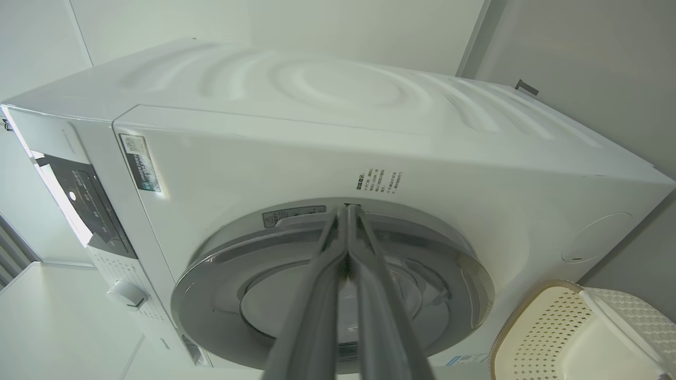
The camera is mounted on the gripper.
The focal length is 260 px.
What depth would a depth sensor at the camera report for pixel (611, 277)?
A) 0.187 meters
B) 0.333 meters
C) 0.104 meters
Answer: B) 0.333 meters
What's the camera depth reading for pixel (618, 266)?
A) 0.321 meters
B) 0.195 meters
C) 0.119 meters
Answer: A) 0.321 meters
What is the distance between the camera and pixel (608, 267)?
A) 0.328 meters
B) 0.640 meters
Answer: A) 0.328 meters
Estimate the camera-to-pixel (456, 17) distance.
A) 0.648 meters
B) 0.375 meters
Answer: A) 0.648 meters
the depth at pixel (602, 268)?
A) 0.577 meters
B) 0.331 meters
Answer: B) 0.331 meters
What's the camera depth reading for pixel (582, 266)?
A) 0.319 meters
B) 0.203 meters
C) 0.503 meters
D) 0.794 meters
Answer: A) 0.319 meters
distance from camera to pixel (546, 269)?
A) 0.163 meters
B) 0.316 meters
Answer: B) 0.316 meters
